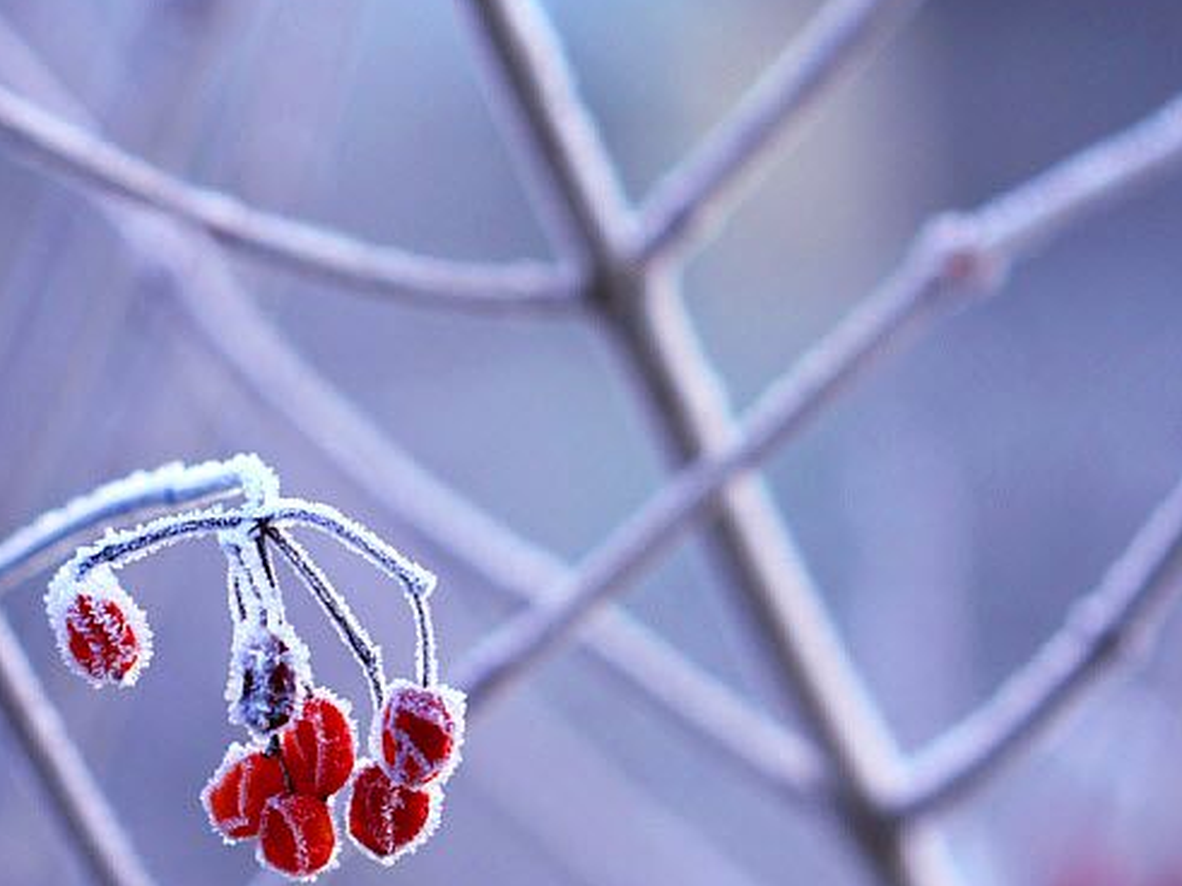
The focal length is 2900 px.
range the cluster of red berries at column 287, row 733 to the berry stem at column 121, row 506 = 2.5 cm
point-to-point distance the frosted red berry at column 99, row 629–the spot at column 668, row 393 = 12.0 cm
spatial distance the spot at column 636, row 309 to the spot at column 891, row 802 = 6.9 cm
